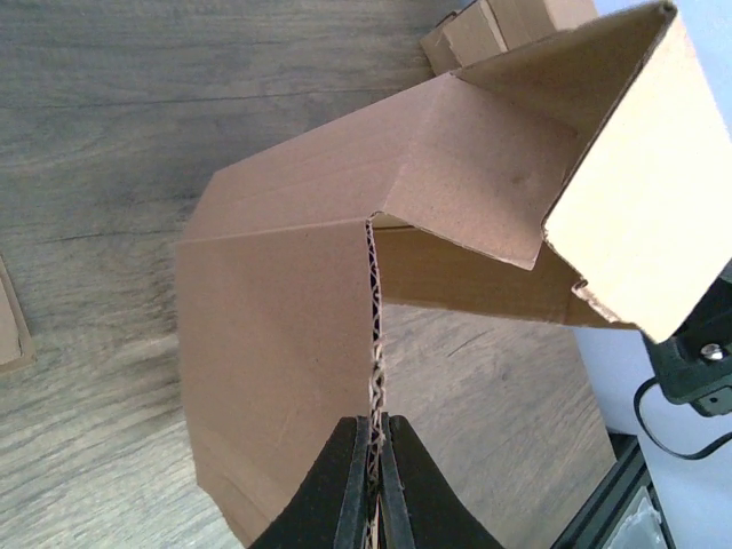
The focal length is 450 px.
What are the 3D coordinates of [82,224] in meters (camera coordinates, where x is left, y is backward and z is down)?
(0.187, -0.289, -0.035)

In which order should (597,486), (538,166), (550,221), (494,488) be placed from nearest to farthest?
(550,221), (538,166), (494,488), (597,486)

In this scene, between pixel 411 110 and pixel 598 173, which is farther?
pixel 411 110

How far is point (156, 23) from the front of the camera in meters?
0.343

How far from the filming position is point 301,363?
0.448ft

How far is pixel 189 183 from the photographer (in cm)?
33.5

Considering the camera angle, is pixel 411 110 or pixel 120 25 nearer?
pixel 411 110

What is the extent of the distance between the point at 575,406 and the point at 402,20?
523 mm

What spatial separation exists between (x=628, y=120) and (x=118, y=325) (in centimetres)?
30.1

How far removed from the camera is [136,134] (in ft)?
1.048

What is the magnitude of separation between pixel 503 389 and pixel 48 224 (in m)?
0.443

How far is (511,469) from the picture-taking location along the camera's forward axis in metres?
0.483

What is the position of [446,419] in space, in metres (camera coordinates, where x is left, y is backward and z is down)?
(-0.075, -0.441, 0.138)

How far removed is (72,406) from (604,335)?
0.620 metres

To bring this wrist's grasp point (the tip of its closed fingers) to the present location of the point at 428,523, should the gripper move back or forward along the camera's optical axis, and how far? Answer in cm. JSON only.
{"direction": "back", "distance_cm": 4.1}

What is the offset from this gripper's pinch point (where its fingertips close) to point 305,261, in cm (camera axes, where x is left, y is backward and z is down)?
(2.0, -3.6, -4.0)

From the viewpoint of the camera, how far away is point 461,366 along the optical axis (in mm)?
467

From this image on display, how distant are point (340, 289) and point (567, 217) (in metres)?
0.057

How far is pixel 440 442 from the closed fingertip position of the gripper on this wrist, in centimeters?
36.4

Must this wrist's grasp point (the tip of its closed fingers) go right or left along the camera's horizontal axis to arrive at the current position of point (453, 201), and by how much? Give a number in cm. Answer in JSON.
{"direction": "right", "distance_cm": 2.0}

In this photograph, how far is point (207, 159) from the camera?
0.347 meters

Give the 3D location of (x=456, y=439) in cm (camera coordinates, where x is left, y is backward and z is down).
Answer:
(-8.6, -44.4, 16.0)

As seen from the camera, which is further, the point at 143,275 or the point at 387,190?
the point at 143,275

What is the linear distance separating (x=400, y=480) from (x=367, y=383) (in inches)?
1.63

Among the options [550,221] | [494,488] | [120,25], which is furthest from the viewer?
[494,488]

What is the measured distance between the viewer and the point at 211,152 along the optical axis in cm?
35.0

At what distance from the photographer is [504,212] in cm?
11.4
